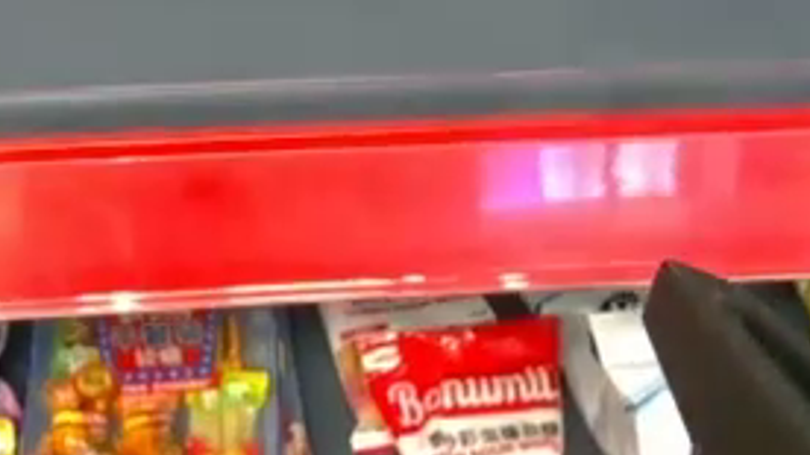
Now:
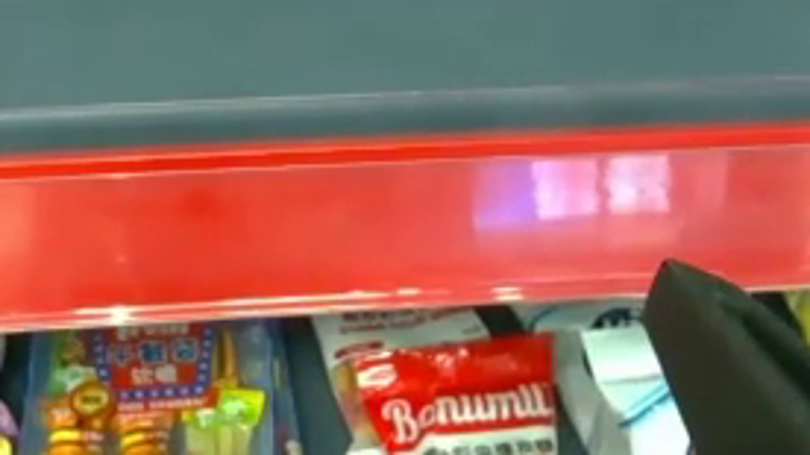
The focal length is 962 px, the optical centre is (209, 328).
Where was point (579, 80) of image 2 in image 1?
[589, 63]
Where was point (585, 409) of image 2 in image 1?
[591, 392]
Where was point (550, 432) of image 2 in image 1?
[555, 416]
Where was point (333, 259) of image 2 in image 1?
[337, 245]
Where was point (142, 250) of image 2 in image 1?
[143, 236]
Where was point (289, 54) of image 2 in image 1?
[293, 35]
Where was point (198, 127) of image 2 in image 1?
[200, 111]
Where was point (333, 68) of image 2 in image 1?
[338, 51]
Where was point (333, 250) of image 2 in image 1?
[337, 236]
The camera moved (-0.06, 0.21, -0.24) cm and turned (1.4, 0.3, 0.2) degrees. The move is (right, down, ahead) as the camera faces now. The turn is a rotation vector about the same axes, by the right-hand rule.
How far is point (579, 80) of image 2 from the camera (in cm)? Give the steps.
Match in image 1: (589, 63)
Lens distortion: small
Corrected for the turn = (589, 63) rotated by (-1.4, -0.3, -0.2) degrees = (580, 87)
Shift in y = 87 - 80 = 7 px, too small to triangulate
Depth by eye ≈ 22.1 cm
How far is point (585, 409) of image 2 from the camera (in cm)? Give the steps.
Match in image 1: (591, 392)
Lens distortion: small
Corrected for the turn = (591, 392) rotated by (-1.4, -0.3, -0.2) degrees = (586, 414)
Shift in y = 414 - 409 = 5 px, too small to triangulate
Depth by eye ≈ 38.9 cm
